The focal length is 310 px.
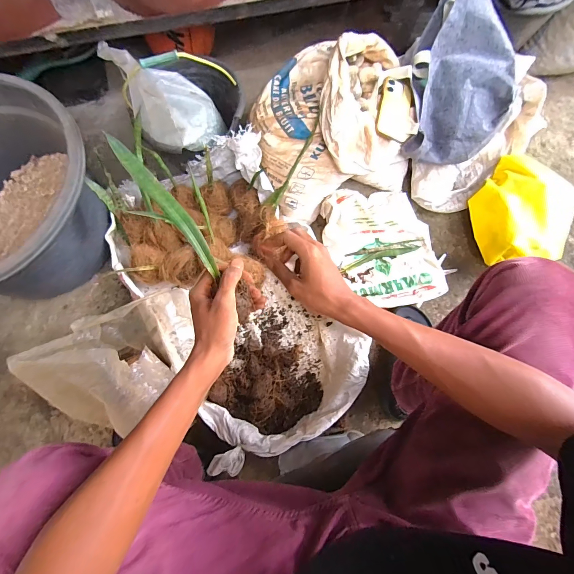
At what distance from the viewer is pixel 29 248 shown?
22.55 inches

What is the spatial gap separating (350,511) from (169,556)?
23.0cm

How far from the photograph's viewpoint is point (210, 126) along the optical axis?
75.7 centimetres

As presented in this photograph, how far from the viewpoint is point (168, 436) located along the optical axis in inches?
12.25

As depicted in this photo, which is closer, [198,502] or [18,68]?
[198,502]

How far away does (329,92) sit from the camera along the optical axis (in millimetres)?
659

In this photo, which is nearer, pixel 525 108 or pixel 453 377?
pixel 453 377

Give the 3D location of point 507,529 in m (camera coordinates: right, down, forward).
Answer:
(0.250, 0.275, 0.356)

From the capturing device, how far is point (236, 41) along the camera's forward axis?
96.8cm

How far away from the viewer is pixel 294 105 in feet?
2.342

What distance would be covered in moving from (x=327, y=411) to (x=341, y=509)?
0.298 meters

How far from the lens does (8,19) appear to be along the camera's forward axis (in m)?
0.613

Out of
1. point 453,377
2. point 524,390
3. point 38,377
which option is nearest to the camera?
point 524,390

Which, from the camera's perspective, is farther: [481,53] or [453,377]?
[481,53]

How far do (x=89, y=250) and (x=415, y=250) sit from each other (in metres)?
0.847

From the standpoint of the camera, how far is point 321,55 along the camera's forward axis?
71.9 cm

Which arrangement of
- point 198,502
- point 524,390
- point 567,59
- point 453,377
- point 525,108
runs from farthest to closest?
point 567,59
point 525,108
point 198,502
point 453,377
point 524,390

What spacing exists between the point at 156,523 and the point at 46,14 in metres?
0.925

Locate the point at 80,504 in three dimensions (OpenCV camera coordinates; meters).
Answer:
(-0.174, 0.183, 0.261)

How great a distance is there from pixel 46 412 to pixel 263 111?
2.938ft

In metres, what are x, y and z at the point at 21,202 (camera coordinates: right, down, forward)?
(-0.711, -0.226, 0.830)

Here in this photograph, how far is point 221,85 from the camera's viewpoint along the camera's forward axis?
32.23 inches

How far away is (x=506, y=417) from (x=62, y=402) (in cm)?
76.4
